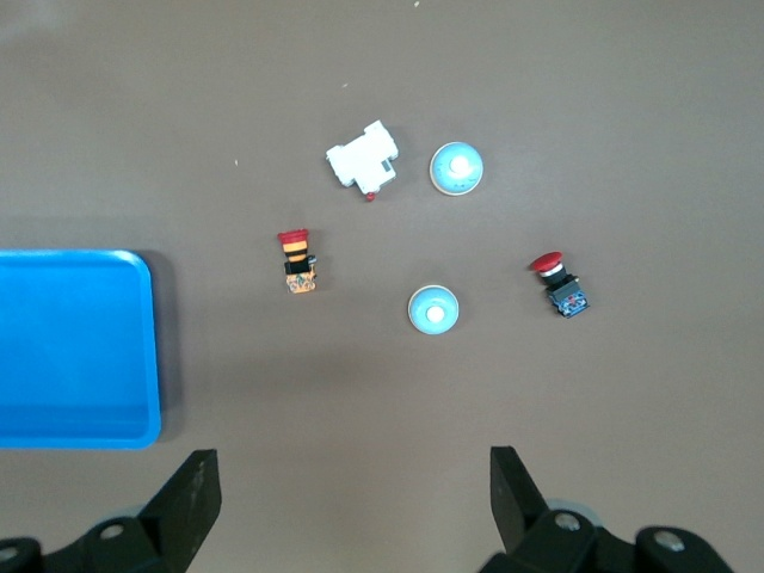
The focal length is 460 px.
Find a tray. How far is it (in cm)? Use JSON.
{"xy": [78, 345], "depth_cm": 62.1}
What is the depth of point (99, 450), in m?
0.642
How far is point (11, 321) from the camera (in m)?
0.621
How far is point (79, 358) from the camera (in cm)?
62.3
